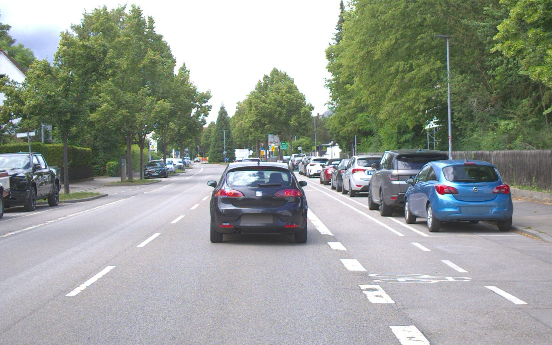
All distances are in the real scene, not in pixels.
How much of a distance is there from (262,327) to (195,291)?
8.07ft

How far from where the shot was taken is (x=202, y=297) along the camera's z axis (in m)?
10.7

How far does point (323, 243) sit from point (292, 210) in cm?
145

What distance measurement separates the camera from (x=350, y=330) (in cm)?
874

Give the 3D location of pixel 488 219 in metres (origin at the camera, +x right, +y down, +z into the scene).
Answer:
(4.28, 0.99, 19.62)

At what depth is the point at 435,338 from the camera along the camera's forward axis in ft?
27.7

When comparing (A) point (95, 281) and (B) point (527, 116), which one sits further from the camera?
(B) point (527, 116)

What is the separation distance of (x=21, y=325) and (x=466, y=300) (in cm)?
474

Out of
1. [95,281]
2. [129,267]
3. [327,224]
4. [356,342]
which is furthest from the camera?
[327,224]

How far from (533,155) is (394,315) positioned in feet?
69.4

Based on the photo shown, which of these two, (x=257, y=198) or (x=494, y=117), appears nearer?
(x=257, y=198)

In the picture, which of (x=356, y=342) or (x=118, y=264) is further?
(x=118, y=264)

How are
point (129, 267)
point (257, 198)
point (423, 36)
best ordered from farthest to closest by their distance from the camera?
point (423, 36)
point (257, 198)
point (129, 267)

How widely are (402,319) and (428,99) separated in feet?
107

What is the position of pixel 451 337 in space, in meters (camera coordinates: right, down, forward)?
(1.52, 1.43, 8.42)

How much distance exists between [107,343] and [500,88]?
32552mm

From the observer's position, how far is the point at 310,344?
8.09 meters

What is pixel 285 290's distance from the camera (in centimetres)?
1135

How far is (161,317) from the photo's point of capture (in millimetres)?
9455

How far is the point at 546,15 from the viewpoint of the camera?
2131cm

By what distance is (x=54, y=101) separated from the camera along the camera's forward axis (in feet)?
131

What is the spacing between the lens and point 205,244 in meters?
17.3

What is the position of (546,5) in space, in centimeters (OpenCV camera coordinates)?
(605, -360, 2186)
